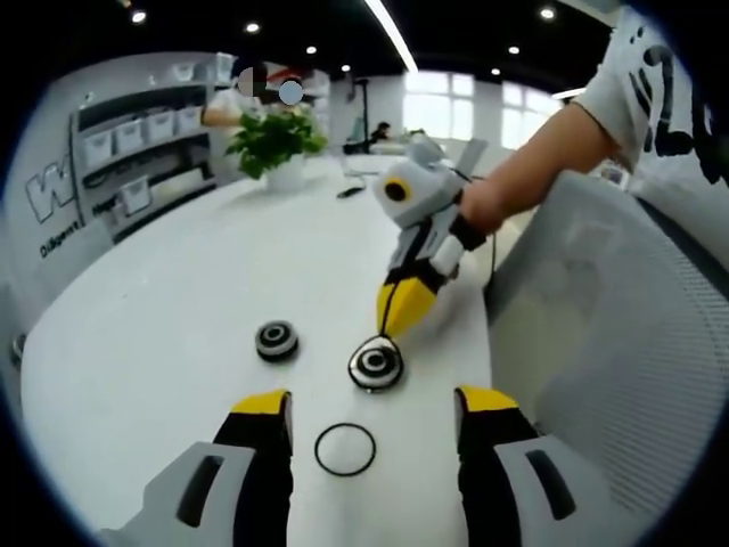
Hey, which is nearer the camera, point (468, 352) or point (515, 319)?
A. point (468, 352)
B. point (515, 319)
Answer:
A
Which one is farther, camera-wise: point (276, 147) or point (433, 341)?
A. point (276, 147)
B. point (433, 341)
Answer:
A
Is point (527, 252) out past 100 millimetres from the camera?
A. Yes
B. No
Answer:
A
